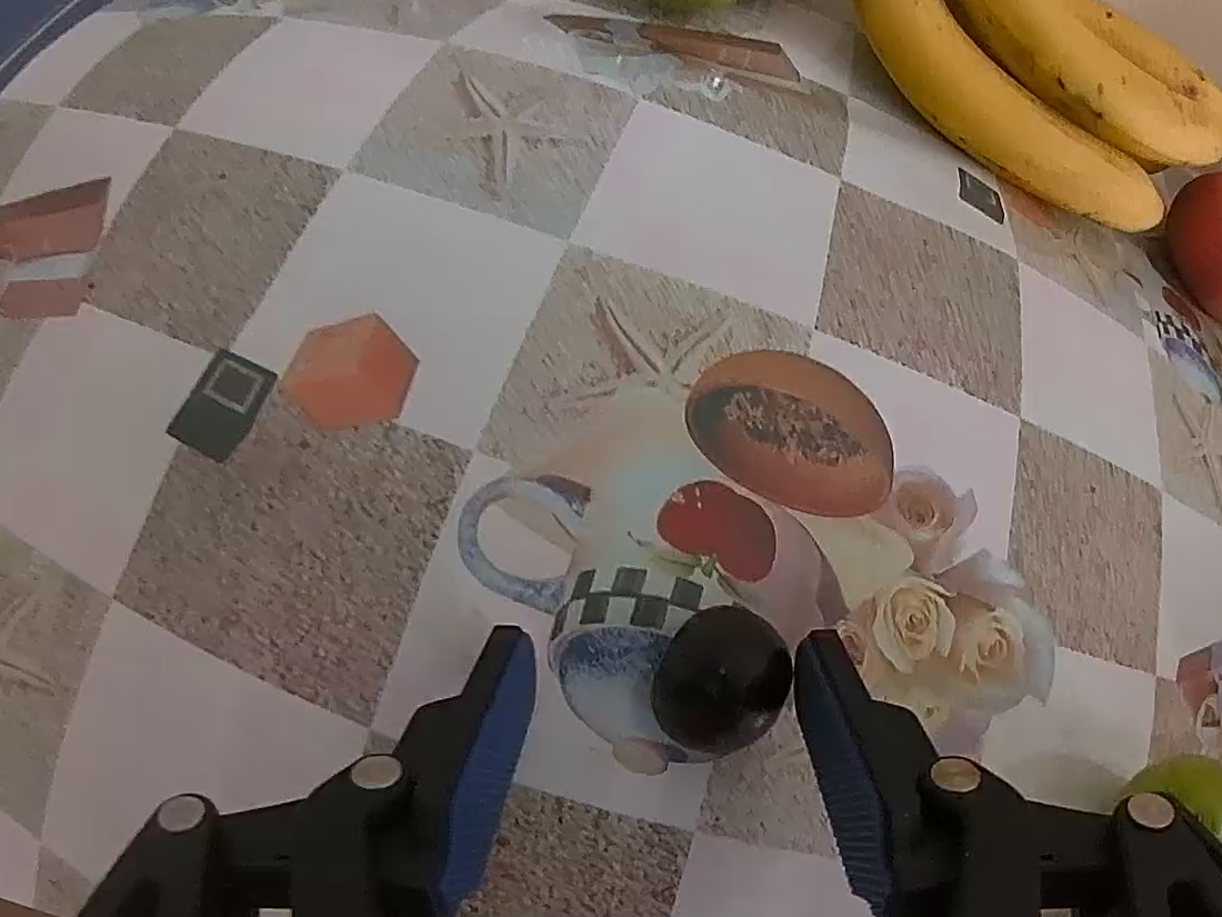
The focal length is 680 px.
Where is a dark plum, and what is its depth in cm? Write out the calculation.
Location: (721, 684)
Opposite edges: (663, 652), (780, 711)
Span in pixels = √((780 - 663)² + (711 - 652)²) = 131 px
Real span ≈ 2.3 cm
Distance = focal length · real span / span in pixels = 680 · 2.3 / 131 = 11.9 cm
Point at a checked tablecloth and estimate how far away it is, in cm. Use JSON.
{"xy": [737, 201], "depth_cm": 18.1}
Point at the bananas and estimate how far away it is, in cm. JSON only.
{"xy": [1034, 36], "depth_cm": 18.3}
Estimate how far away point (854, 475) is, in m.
0.158
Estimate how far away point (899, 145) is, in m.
0.213
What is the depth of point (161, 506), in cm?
12.1
